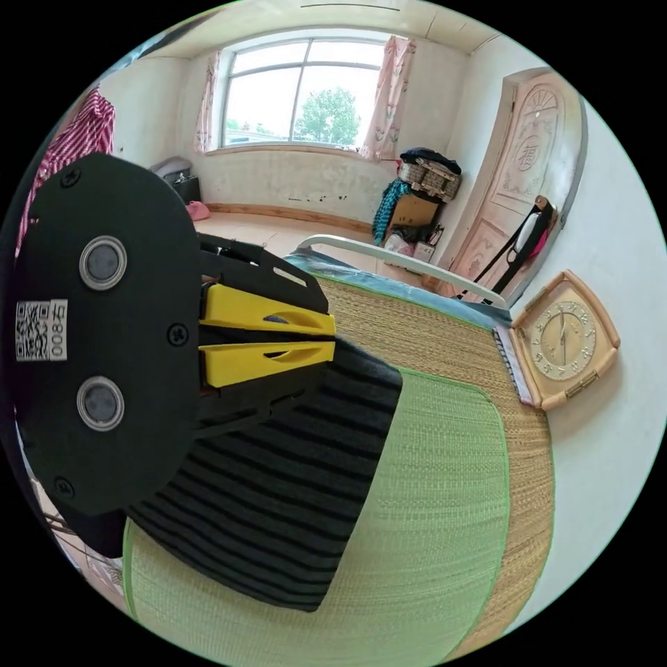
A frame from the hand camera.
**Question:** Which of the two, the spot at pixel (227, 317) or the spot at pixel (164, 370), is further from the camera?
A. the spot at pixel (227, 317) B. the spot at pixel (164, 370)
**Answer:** A. the spot at pixel (227, 317)

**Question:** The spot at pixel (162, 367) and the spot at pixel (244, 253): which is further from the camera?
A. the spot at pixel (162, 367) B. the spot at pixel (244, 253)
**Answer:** B. the spot at pixel (244, 253)

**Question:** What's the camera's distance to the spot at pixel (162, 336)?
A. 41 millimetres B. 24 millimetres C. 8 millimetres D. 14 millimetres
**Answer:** A. 41 millimetres

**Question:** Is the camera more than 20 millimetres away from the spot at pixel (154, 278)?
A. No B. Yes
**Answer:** B. Yes

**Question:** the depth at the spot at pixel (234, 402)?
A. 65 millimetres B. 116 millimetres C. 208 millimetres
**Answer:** A. 65 millimetres

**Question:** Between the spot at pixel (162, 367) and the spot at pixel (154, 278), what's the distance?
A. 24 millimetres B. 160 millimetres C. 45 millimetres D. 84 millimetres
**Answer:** A. 24 millimetres

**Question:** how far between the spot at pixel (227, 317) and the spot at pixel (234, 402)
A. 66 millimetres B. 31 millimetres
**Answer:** B. 31 millimetres

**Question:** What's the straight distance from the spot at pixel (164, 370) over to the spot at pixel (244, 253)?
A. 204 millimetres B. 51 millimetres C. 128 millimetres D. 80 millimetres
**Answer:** B. 51 millimetres

